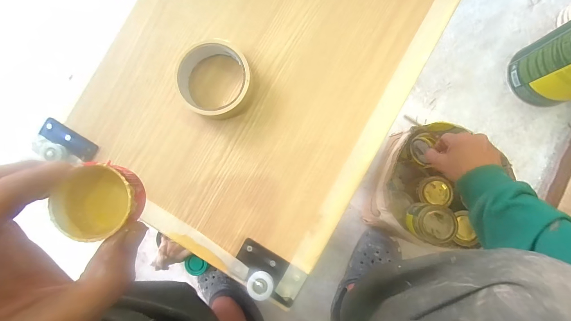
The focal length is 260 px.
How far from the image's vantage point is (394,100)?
11.90 inches

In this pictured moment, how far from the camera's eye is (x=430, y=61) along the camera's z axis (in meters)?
0.674

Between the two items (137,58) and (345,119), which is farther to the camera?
(137,58)

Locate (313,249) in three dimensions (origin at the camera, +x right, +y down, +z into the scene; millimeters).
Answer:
(33, 104, 298)

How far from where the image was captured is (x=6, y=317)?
0.366 ft

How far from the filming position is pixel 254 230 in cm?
30.7

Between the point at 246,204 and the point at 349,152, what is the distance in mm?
139

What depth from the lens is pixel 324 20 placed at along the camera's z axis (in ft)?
1.048

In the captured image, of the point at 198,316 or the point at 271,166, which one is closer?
the point at 271,166

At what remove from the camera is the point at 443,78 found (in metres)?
0.667

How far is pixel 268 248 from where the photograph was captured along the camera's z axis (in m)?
0.303

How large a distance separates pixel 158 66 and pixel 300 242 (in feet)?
0.943

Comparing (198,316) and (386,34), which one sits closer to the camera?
(386,34)

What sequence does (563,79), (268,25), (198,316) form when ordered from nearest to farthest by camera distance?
(268,25) → (198,316) → (563,79)

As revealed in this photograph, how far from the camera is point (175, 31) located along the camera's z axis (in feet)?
1.111

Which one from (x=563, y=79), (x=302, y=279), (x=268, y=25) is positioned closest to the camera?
(x=302, y=279)

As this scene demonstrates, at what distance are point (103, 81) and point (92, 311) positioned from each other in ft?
1.050

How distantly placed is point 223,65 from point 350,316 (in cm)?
43.1

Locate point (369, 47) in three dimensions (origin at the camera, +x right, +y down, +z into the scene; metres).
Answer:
(0.104, -0.140, 0.314)

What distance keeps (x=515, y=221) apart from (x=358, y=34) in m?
0.319

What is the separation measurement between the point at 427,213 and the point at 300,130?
12.68 inches

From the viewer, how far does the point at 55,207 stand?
0.423ft

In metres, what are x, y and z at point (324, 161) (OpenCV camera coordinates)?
(0.047, 0.001, 0.305)
